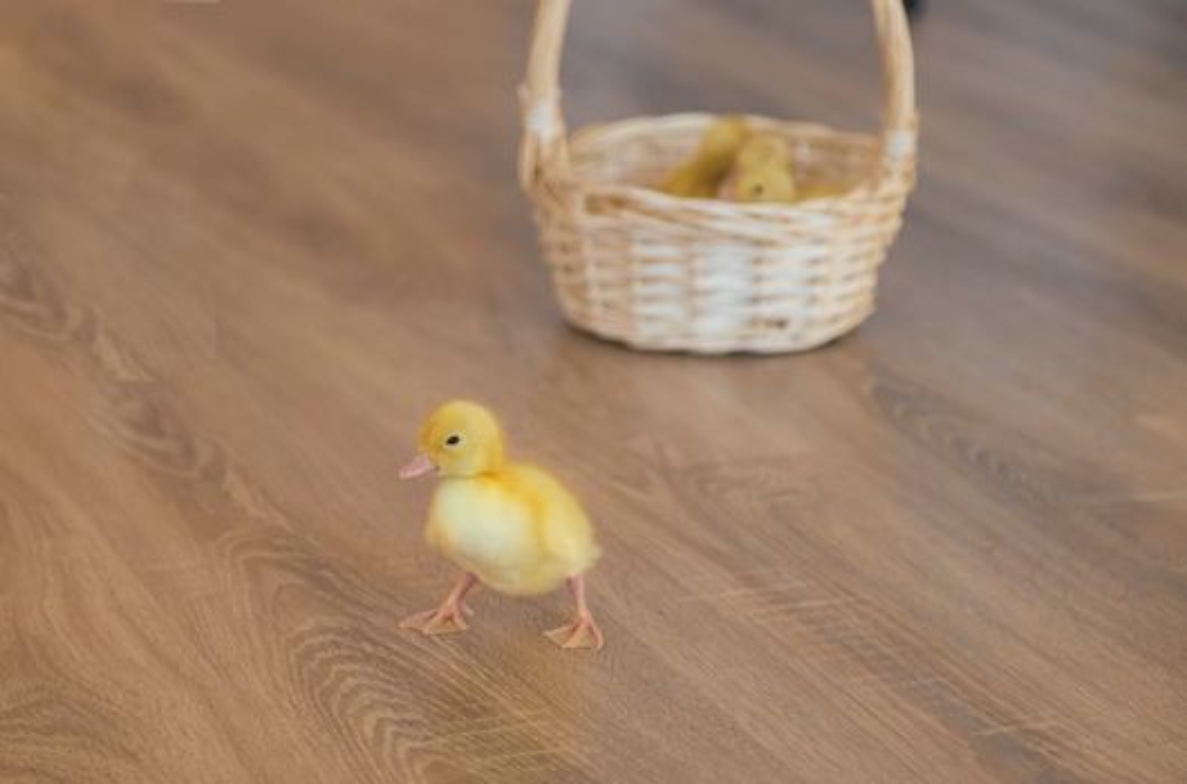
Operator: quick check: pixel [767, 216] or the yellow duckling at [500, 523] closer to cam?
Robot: the yellow duckling at [500, 523]
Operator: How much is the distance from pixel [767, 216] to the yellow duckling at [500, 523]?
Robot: 0.46m
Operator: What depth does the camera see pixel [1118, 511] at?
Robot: 1.90m
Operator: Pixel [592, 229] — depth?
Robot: 2.06m
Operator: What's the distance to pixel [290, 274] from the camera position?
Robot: 2.26m
